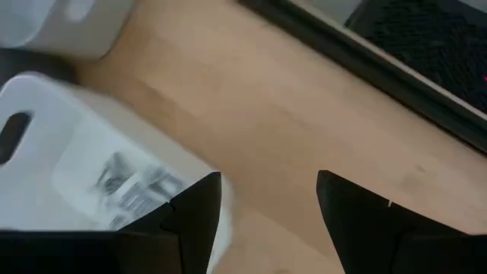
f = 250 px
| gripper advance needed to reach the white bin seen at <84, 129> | 0.140 m |
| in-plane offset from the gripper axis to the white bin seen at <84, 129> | left by 0.174 m / down by 0.023 m |
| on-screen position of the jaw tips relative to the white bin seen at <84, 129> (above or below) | below |
